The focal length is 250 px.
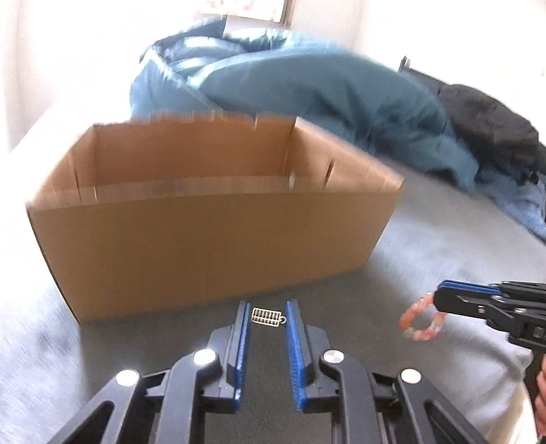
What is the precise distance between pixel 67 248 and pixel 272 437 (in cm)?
17.8

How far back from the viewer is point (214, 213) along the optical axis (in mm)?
152

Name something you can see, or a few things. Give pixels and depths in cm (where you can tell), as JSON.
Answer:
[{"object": "small gold ladder-like charm", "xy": [266, 316]}, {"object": "grey fleecy blanket", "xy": [428, 252], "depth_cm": 34.1}, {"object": "crumpled blue duvet", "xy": [305, 82], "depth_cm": 50.1}, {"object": "dark garment", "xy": [489, 123]}, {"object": "pink beaded bracelet", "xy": [422, 321]}, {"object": "open cardboard box", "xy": [206, 239], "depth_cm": 16.1}]

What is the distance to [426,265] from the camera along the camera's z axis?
309 mm

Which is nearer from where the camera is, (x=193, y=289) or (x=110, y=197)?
(x=110, y=197)

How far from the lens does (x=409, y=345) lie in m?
0.196

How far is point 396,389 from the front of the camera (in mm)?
59

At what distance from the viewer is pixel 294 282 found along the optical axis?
0.239m

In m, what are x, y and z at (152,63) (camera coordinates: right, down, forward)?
(-0.304, -0.423, 0.507)

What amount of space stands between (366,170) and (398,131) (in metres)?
0.598

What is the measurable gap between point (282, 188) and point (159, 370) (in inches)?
6.00

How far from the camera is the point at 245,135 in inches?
13.95

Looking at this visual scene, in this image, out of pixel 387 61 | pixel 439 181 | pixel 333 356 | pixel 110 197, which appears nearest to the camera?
pixel 333 356

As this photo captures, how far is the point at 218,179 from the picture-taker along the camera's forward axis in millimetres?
372

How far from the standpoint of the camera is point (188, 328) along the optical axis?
17.6 cm

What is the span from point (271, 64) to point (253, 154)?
0.888ft

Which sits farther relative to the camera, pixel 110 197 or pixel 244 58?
pixel 244 58

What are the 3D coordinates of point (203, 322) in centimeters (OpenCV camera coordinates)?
(-5.5, 7.9, 18.4)
